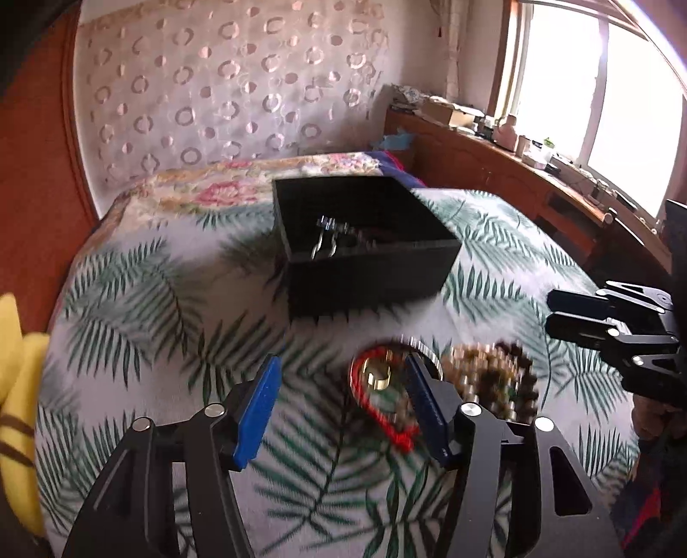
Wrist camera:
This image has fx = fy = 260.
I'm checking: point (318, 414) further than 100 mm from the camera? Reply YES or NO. YES
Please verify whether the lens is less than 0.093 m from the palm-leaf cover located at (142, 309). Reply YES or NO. NO
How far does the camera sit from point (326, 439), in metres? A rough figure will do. Around 0.13 m
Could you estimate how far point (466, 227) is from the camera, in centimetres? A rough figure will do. Around 31 cm
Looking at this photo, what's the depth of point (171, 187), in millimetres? Around 928 mm
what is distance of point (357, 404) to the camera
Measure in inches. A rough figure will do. Around 6 in
